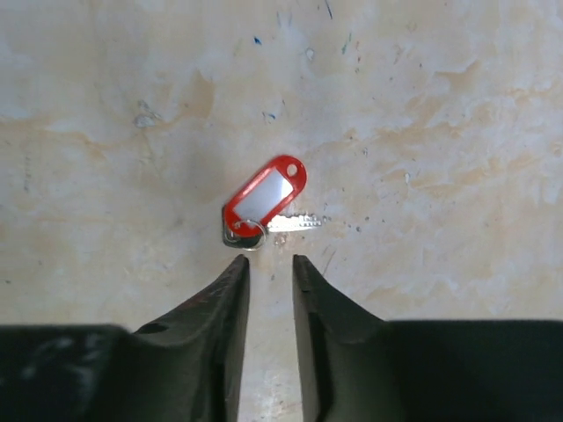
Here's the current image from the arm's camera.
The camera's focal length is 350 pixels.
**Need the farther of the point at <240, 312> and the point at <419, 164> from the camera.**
The point at <419, 164>.

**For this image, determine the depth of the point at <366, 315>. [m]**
Roughly 0.083 m.

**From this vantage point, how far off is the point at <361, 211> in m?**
It's 0.190 m away.

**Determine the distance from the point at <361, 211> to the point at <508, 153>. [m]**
Close to 0.099 m.

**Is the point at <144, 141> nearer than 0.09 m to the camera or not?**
No

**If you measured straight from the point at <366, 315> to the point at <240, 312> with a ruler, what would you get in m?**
I'd say 0.045 m.

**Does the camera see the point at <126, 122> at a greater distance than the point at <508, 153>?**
No

